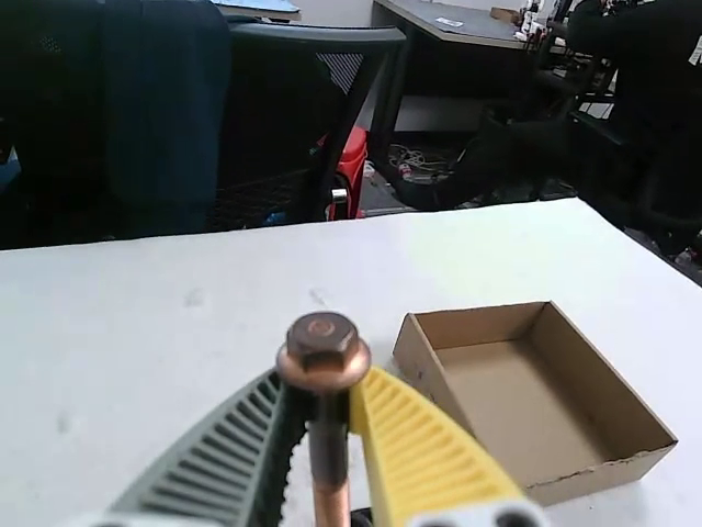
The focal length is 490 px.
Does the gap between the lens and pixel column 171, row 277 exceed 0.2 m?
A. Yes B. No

A

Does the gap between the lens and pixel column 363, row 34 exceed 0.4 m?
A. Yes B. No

A

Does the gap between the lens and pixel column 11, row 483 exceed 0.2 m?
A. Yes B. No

A

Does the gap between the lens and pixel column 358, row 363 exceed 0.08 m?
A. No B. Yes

B

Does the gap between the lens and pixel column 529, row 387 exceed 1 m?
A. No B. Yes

A

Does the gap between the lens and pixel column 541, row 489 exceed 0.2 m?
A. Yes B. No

A

